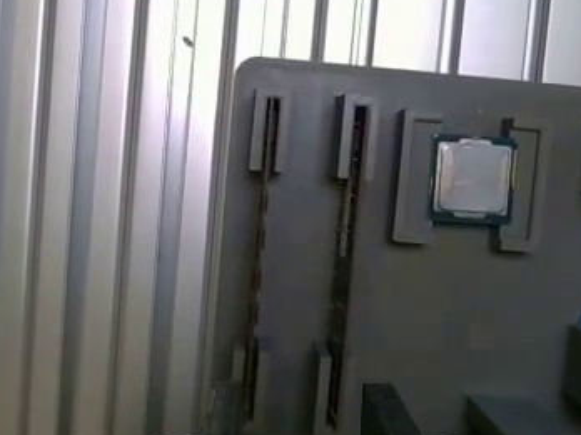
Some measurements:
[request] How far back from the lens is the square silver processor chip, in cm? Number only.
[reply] 28.1
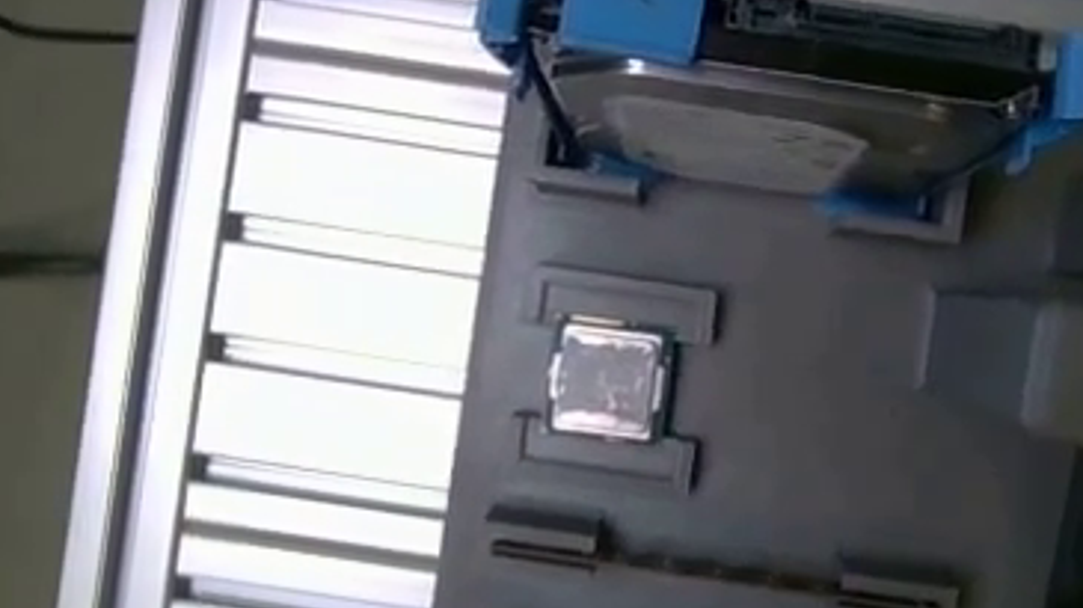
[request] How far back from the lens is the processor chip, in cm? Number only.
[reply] 35.9
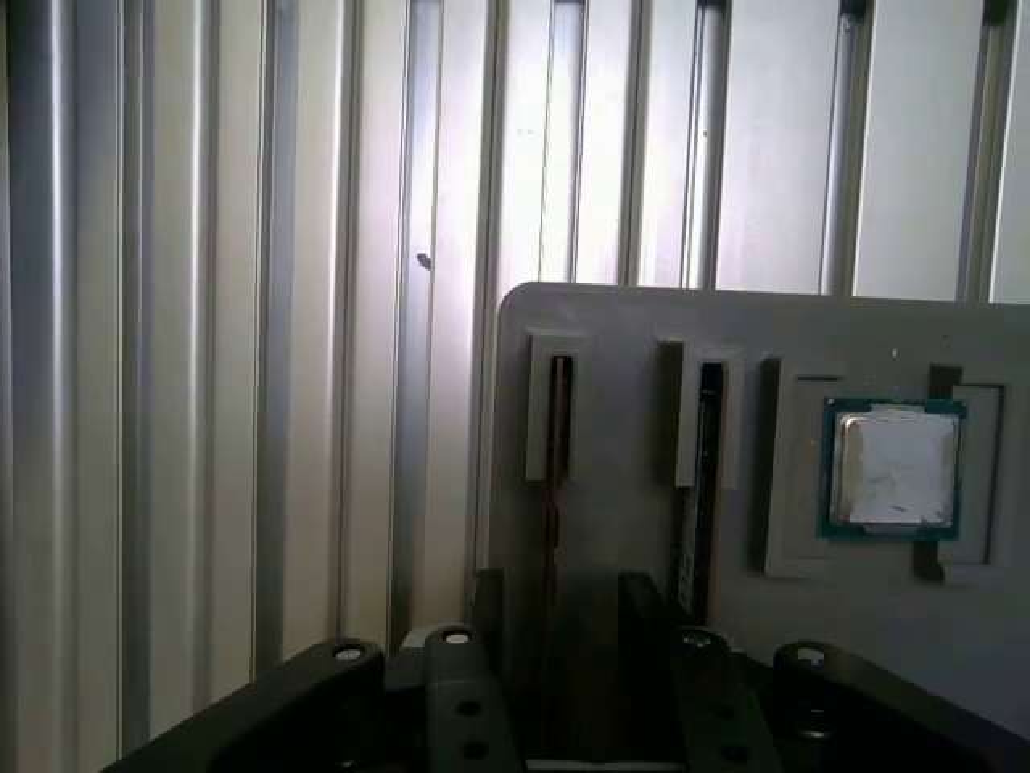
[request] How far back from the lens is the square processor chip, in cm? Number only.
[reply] 16.3
